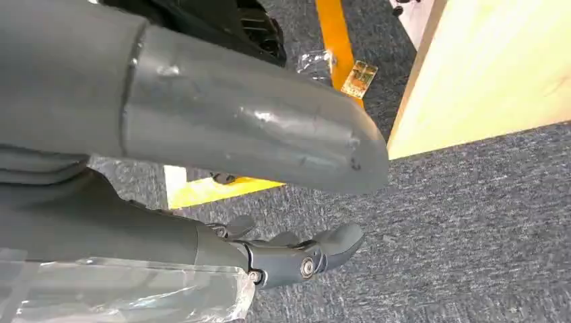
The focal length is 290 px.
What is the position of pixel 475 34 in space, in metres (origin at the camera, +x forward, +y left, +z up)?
(0.219, -0.143, 0.098)

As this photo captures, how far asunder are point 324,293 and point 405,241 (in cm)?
20.8

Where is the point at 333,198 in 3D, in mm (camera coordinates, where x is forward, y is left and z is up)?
(673, -110, -82)

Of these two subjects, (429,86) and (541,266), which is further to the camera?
(541,266)

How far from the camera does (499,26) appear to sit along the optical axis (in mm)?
215

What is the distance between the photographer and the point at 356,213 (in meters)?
0.657

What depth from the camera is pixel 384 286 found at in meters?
0.619

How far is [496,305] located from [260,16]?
2.223ft

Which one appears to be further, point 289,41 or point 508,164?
point 289,41

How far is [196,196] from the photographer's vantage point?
76.0 cm

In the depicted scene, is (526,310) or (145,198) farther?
(145,198)

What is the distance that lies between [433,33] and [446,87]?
11.7 cm

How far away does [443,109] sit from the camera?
0.377 meters

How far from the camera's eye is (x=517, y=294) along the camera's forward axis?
1.857ft

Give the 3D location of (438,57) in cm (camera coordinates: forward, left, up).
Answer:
(24.3, -12.8, 8.9)

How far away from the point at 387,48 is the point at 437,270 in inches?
20.36

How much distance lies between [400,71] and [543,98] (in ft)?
1.031

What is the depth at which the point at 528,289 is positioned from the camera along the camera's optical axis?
0.564 metres

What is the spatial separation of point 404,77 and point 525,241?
1.395ft

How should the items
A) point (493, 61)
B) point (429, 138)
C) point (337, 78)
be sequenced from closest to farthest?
point (493, 61), point (429, 138), point (337, 78)

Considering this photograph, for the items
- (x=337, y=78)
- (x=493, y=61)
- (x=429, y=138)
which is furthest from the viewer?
(x=337, y=78)

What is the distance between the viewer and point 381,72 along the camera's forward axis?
700 millimetres

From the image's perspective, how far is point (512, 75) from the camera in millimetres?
309
